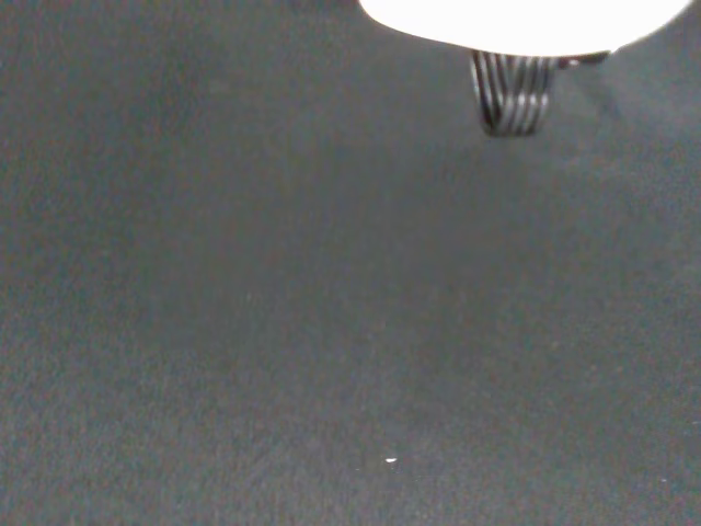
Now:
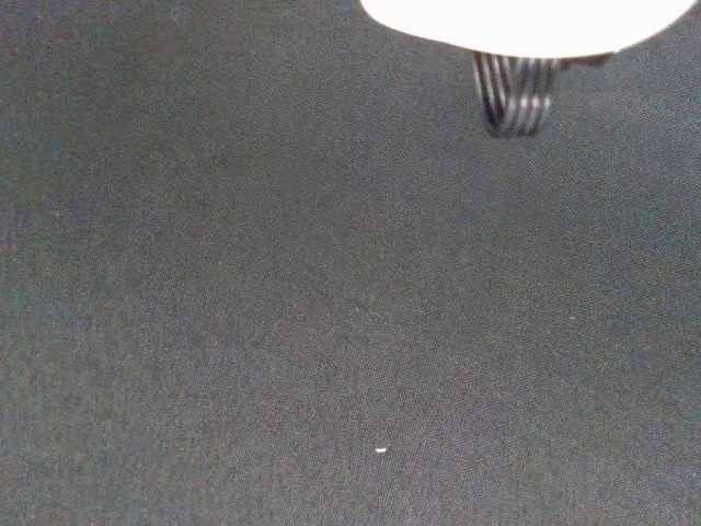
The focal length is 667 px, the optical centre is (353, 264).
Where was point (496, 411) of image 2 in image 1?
[491, 425]
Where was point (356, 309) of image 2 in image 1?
[369, 336]
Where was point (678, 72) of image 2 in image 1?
[638, 138]
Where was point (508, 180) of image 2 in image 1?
[498, 226]
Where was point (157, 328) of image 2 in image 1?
[194, 352]
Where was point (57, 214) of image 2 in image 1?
[110, 253]
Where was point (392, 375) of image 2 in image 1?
[400, 394]
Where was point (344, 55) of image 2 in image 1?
[359, 121]
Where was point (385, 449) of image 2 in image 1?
[394, 459]
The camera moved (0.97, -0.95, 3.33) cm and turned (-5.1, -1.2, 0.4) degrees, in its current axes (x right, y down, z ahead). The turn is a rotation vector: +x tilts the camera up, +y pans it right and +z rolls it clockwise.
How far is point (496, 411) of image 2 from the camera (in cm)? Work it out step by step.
In image 1: (491, 425)
Lens distortion: small
Corrected for the turn = (491, 425) rotated by (5.1, 1.2, -0.4) degrees = (504, 363)
Shift in y = 363 − 411 = -48 px
Pixels from centre = 363 − 264 = 99 px
Depth = (focal length × move down − pixels from centre × move ahead) / shift = (667 × (-0.95) − 99 × 3.33) / (-48) = (-633.65 − 329.67) / (-48) = -963.32 / (-48) = 20.1 cm
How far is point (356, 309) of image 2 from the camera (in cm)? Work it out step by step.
In image 1: (369, 336)
Lens distortion: small
Corrected for the turn = (369, 336) rotated by (5.1, 1.2, -0.4) degrees = (383, 276)
Shift in y = 276 − 309 = -33 px
Pixels from centre = 276 − 264 = 12 px
Depth = (focal length × move down − pixels from centre × move ahead) / shift = (667 × (-0.95) − 12 × 3.33) / (-33) = (-633.65 − 39.96) / (-33) = -673.61 / (-33) = 20.4 cm
